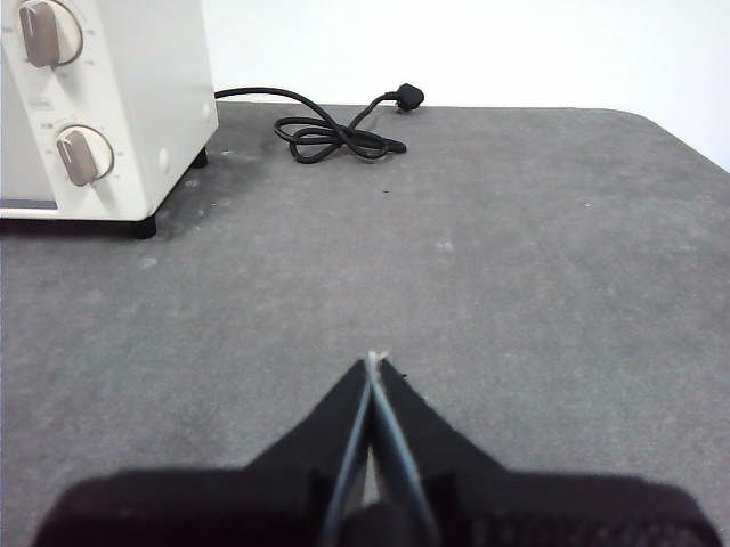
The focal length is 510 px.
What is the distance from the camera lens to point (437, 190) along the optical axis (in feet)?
1.646

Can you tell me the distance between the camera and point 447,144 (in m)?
0.610

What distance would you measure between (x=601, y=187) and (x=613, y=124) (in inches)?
8.71

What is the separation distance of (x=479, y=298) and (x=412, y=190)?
17.7cm

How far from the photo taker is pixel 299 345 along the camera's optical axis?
1.016 ft

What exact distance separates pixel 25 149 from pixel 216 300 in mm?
161

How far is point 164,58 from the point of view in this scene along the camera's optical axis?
15.52 inches

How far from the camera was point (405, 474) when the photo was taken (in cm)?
8.3

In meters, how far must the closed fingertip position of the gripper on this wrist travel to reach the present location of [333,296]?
0.220

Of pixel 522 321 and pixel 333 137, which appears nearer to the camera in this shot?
pixel 522 321

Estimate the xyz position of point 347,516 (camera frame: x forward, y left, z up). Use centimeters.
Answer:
(9.0, 0.5, -4.3)

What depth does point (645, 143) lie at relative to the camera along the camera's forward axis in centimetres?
62.8

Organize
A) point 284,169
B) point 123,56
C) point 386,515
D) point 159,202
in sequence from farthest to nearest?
point 284,169, point 159,202, point 123,56, point 386,515

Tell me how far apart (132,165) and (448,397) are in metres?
0.260

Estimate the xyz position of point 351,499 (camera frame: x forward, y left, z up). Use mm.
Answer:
(96, 4, -42)

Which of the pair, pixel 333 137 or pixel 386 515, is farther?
pixel 333 137

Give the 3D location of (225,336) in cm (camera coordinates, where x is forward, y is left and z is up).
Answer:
(31.4, 9.1, -4.0)

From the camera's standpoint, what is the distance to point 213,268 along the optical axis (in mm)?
374

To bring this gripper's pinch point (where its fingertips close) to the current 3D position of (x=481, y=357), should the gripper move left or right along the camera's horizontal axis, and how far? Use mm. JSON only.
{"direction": "right", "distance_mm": 65}

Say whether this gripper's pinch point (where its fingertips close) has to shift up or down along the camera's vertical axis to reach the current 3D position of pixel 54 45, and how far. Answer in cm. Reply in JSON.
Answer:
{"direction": "up", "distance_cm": 15.9}

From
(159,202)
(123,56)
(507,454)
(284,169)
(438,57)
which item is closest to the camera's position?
(507,454)

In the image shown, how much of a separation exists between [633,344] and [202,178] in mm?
399

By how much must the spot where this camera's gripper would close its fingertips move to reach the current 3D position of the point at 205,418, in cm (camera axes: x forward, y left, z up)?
(12.9, 8.5, -4.9)

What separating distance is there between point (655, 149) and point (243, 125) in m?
0.494

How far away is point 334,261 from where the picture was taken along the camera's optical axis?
1.273ft

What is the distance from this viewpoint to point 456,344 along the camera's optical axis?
12.46 inches
